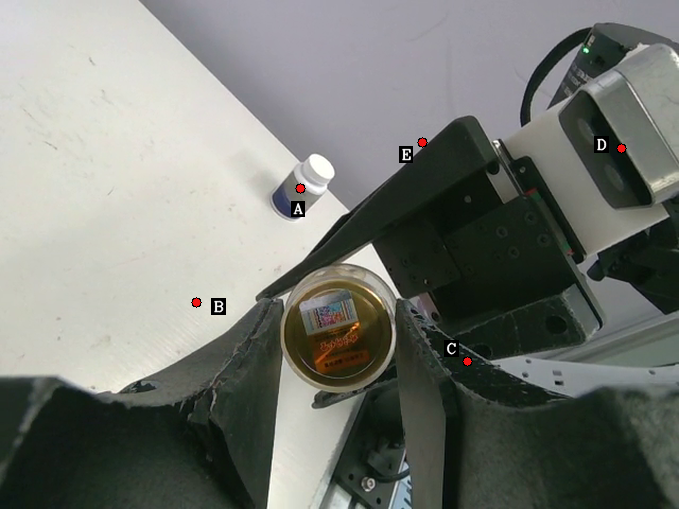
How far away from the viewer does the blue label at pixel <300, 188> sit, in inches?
20.5
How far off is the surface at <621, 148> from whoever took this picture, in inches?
4.9
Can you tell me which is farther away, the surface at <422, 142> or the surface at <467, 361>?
surface at <422, 142>
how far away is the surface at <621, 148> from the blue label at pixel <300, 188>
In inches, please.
16.6
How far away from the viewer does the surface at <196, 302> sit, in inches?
16.4
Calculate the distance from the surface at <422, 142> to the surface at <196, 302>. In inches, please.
15.6
